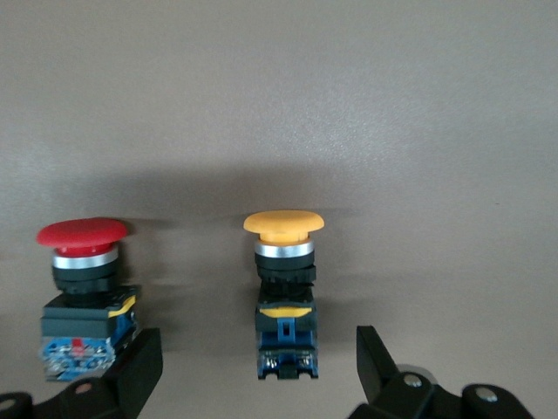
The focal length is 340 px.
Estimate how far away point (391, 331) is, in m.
0.191
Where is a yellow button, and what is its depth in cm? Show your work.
Pixel: (283, 292)
Edge pixels: (284, 210), (284, 379)
Span in pixels = 379 - 210 = 169 px
True span: about 8.2 cm
Distance from the camera = focal length * true span / span in pixels = 340 * 8.2 / 169 = 16.5 cm
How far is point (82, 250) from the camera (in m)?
0.162
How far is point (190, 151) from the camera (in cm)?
17.6
